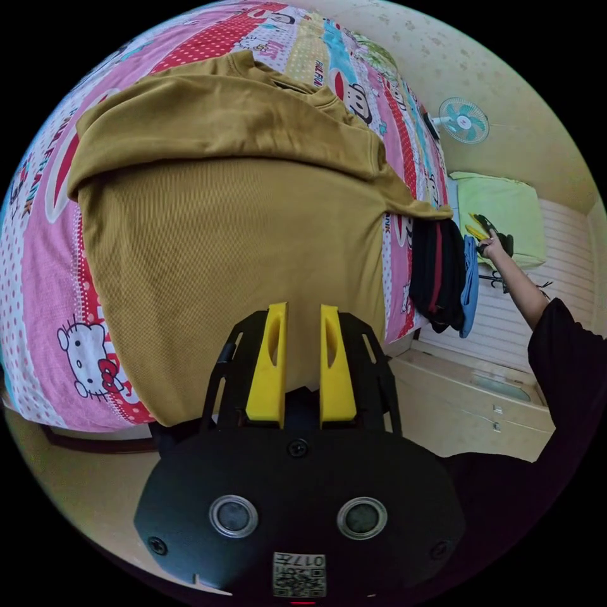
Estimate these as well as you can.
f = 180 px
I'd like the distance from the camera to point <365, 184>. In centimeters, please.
28.3

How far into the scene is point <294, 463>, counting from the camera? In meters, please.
0.042

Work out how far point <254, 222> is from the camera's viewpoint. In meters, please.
0.176

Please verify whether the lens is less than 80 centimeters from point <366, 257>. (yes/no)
Yes

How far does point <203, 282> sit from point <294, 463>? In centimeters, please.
16.4

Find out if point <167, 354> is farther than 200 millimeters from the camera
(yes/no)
No

